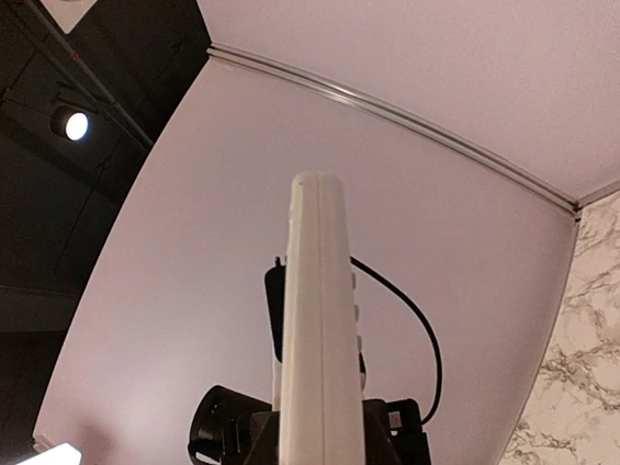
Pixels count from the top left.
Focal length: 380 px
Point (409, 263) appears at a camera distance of seventy-four centimetres.
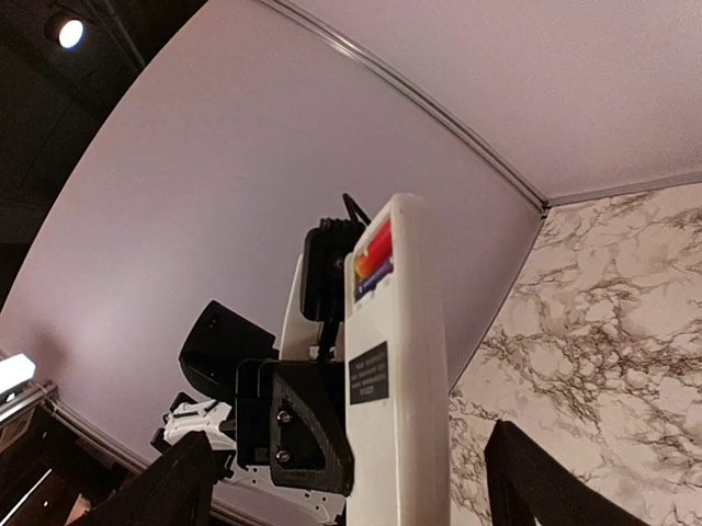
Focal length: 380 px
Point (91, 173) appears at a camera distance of sixty-six centimetres.
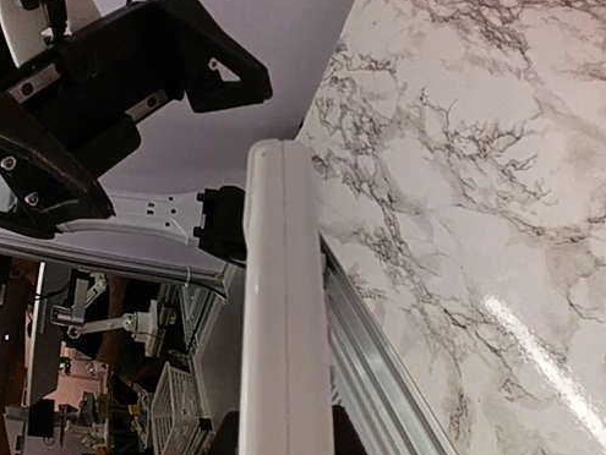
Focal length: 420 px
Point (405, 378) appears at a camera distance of thirty-eight centimetres.
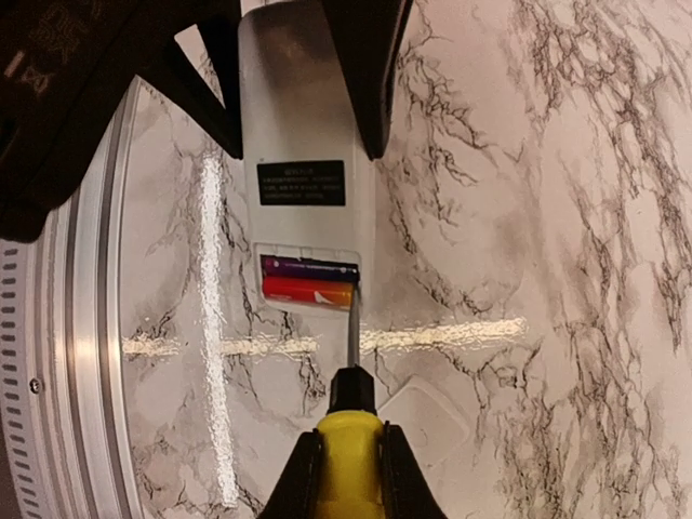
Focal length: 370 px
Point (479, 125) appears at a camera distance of twenty-two centimetres.
